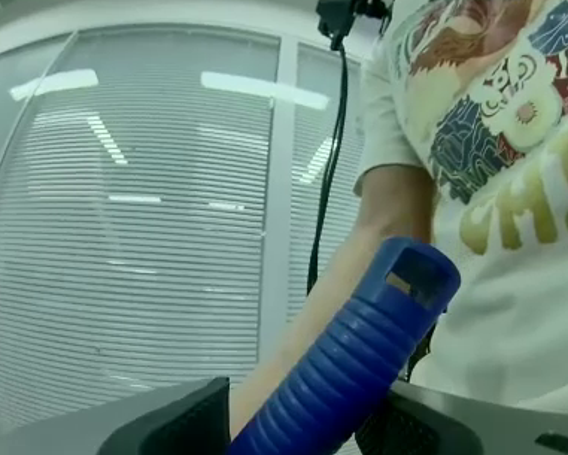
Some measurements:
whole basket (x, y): Not in view.
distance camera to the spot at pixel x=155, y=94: 825 millimetres.
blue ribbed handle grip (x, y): x=337, y=376
